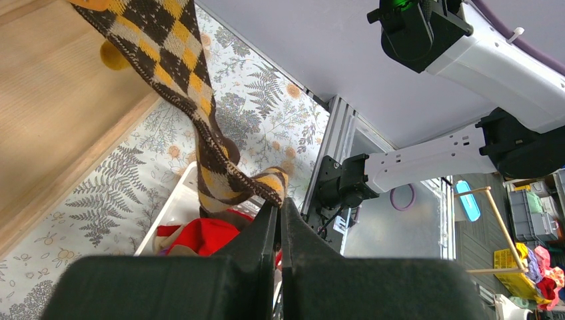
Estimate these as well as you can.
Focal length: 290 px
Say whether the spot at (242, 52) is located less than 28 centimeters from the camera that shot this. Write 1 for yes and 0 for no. 0
